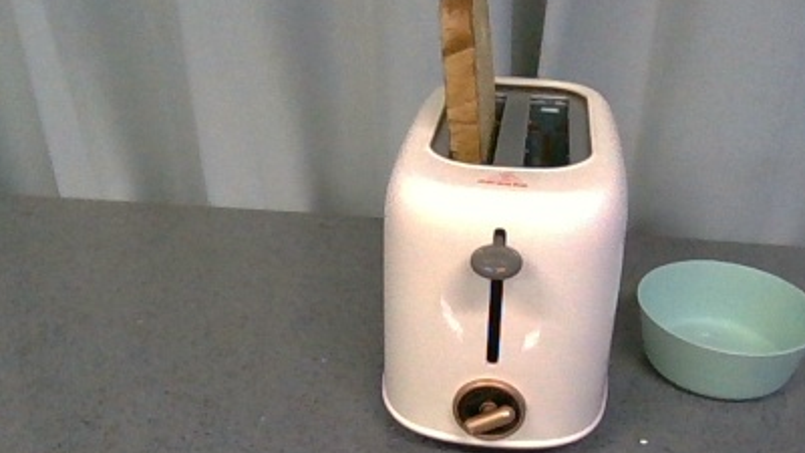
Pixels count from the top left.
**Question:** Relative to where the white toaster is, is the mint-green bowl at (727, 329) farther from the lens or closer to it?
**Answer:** Farther

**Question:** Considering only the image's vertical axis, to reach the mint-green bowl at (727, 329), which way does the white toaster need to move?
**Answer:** Down

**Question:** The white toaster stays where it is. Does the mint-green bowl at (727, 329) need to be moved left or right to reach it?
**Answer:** Left

